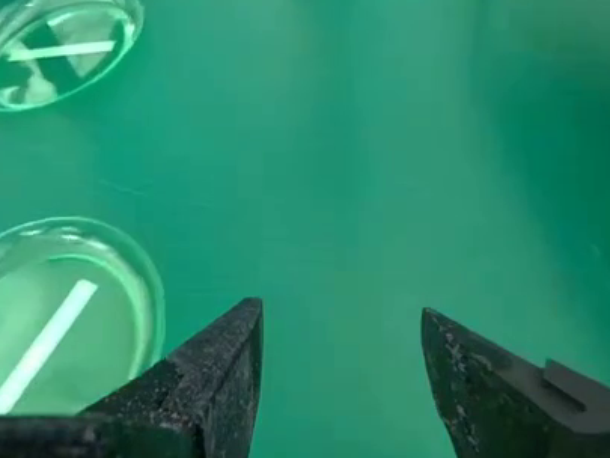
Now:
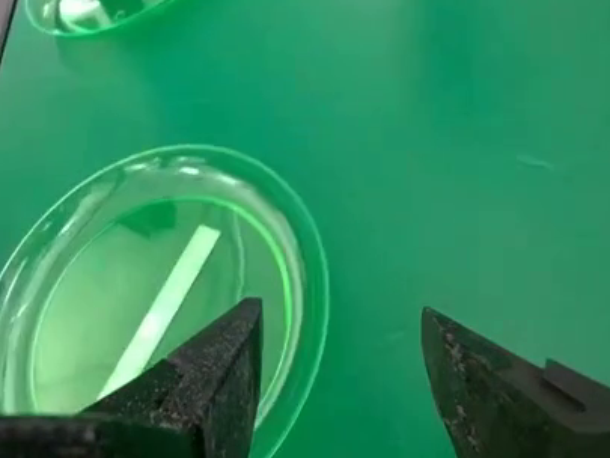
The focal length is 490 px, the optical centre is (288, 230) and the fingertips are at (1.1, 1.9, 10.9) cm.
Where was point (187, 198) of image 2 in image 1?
[69, 259]
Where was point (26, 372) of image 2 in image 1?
out of view
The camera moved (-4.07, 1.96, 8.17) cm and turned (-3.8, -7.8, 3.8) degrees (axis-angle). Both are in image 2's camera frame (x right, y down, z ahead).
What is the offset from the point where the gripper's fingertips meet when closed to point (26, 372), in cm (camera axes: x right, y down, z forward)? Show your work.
Match in image 1: out of view, so can't triangulate
Depth ≈ 20.0 cm
Right of the camera = (x - centre x) * depth / focal length = (26 - 288) * 20.0 / 490 = -10.7 cm
Down from the camera = (y - centre y) * depth / focal length = (372 - 230) * 20.0 / 490 = 5.8 cm
Offset = (right, down, depth) - fingertips = (-10.7, 5.8, 20.0) - (1.1, 1.9, 10.9) = (-11.8, 3.9, 9.1) cm
Is that point where the fingertips would close? no
